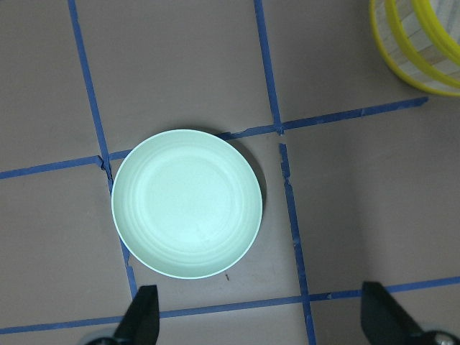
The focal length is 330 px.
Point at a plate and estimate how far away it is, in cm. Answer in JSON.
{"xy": [187, 197], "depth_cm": 45.6}
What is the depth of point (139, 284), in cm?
48.3
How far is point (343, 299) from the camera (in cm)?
45.5
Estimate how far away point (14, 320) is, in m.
0.51
